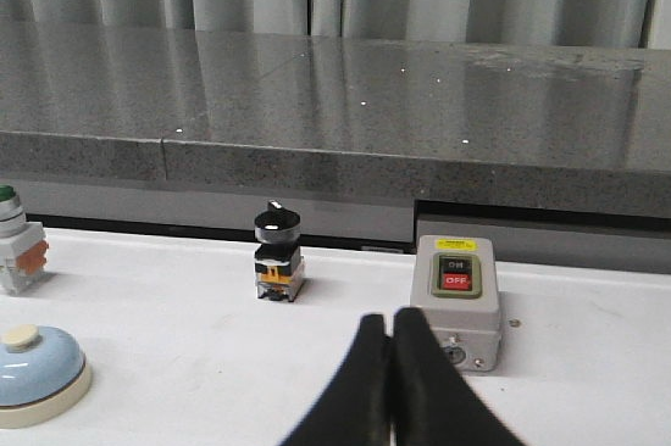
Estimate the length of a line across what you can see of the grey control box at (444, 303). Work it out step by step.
Actual span ≈ 5.6 cm
Edges: (410, 303), (498, 303)
Apparent span = 498 − 410 = 88 px
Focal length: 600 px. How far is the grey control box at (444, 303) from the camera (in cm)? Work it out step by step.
Depth = focal length × actual span / apparent span = 600 × 5.6 / 88 = 38.2 cm
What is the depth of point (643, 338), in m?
0.433
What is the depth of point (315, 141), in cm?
52.5
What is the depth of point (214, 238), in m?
0.574
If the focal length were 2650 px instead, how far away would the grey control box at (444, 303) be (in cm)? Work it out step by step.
Depth = focal length × actual span / apparent span = 2650 × 5.6 / 88 = 168.6 cm
